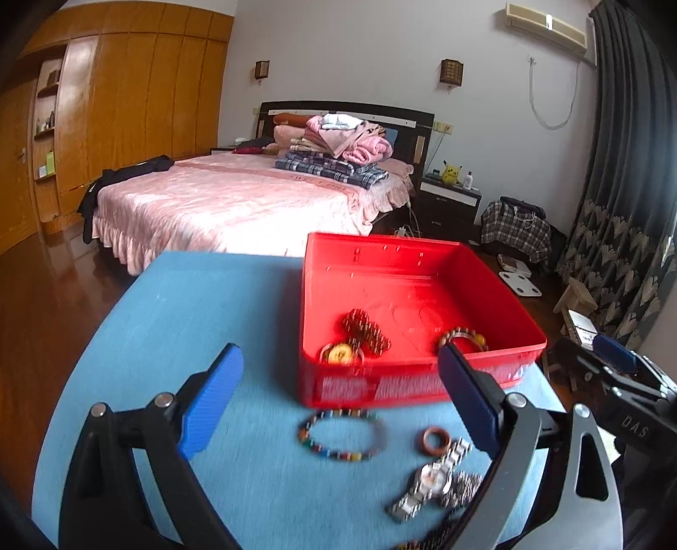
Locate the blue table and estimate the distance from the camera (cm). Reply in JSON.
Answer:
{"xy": [190, 305], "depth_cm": 29.2}

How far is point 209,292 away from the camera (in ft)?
1.052

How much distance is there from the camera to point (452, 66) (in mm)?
1558

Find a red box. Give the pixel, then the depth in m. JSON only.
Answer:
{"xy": [502, 296], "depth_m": 0.285}

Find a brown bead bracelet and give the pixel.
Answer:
(465, 333)

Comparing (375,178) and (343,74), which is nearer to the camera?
(375,178)

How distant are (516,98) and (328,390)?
2555mm

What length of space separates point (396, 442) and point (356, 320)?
14.1 centimetres

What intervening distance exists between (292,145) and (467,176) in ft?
4.243

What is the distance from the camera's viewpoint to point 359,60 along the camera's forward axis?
1919 millimetres

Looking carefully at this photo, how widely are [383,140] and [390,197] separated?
43.3 cm

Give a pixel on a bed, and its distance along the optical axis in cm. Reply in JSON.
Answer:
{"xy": [237, 202], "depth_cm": 79.6}

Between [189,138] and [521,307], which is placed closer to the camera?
[521,307]

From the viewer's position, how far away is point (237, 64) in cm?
243.5

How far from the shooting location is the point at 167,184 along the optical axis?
993mm

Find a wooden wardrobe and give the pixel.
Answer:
(126, 108)

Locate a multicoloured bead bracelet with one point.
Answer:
(342, 434)

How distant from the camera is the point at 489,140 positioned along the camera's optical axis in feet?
5.811

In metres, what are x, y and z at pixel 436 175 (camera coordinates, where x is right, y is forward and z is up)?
(0.834, 2.033, 0.856)

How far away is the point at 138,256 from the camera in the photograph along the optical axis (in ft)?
2.564

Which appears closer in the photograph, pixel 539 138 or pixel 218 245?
pixel 218 245

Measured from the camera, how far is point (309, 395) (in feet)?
0.635

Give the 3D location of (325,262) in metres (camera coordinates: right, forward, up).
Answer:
(-0.018, 0.382, 0.018)
